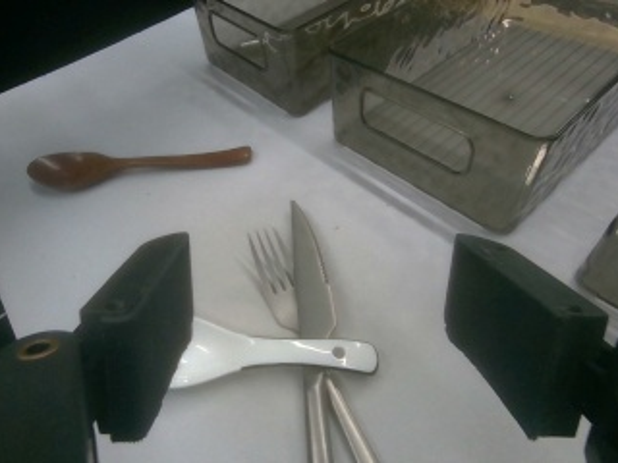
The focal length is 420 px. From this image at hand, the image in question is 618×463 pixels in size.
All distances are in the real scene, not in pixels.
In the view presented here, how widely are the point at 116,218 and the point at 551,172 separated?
0.288 metres

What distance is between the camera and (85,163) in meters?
0.327

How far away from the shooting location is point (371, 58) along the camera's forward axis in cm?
31.9

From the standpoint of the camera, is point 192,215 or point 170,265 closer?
point 170,265

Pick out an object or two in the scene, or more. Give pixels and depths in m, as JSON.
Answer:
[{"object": "fork", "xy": [271, 269], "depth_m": 0.266}, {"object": "white spoon", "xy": [259, 352], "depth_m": 0.215}, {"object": "knife", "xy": [311, 276], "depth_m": 0.246}]

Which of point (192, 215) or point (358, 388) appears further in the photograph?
point (192, 215)

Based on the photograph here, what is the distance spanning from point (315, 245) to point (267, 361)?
0.257 feet

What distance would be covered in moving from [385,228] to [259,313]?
0.325 feet

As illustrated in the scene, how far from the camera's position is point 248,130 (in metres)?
0.358

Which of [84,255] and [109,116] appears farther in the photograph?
[109,116]

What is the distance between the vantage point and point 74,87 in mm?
429

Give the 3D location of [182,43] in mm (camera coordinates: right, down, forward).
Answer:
(-144, -214, 467)

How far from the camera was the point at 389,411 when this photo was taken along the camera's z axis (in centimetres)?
20.7

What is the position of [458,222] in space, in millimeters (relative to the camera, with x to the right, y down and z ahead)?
(96, -6, 277)

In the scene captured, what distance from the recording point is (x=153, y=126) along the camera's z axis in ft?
1.226

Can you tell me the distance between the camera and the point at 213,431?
0.677 feet

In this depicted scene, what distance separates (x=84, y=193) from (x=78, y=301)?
103mm

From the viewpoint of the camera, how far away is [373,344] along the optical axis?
23.0 centimetres
